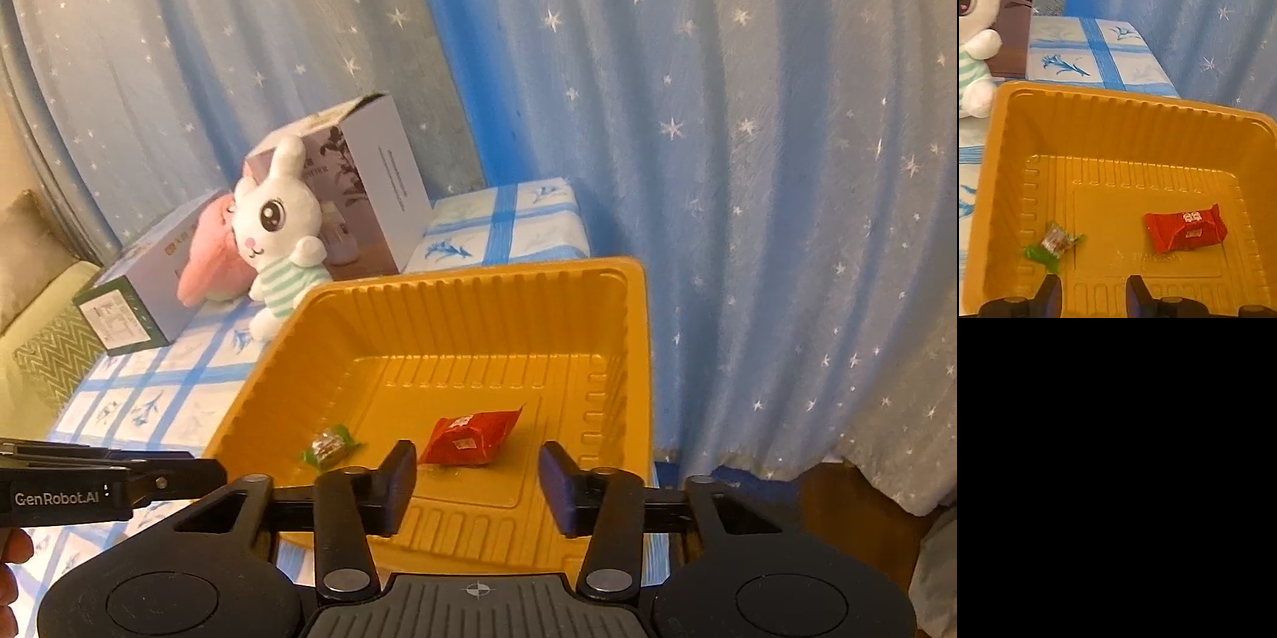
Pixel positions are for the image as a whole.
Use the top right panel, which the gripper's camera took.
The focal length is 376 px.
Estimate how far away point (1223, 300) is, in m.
0.294
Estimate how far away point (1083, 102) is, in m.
0.324
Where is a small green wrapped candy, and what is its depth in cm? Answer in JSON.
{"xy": [1054, 245], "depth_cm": 27.9}
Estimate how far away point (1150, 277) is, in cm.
29.7
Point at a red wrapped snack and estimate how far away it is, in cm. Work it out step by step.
Position in the image: (1186, 228)
Edge pixels: (1148, 235), (1224, 224)
Apparent size = √((1224 − 1148)² + (235 − 224)²) = 77 px
Physical size ≈ 6.6 cm
Depth = focal length × physical size ÷ apparent size = 376 × 6.6 ÷ 77 = 32.2 cm
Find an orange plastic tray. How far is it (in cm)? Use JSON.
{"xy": [1266, 146], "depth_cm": 35.0}
